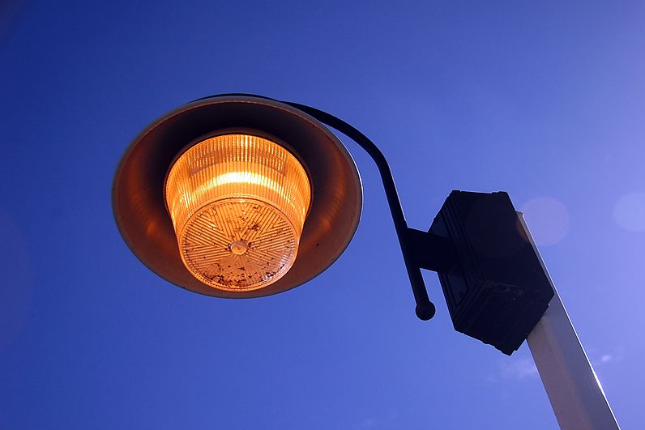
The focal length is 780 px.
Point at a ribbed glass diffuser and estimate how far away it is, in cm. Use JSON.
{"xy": [238, 210], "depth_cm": 147.5}
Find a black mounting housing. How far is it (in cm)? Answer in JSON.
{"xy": [490, 270], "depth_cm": 150.3}
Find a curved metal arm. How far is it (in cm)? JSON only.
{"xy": [392, 200], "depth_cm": 160.5}
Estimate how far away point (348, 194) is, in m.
1.69
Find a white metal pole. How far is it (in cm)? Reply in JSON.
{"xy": [576, 392], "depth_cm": 135.8}
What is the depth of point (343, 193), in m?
1.70
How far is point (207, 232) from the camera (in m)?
1.48
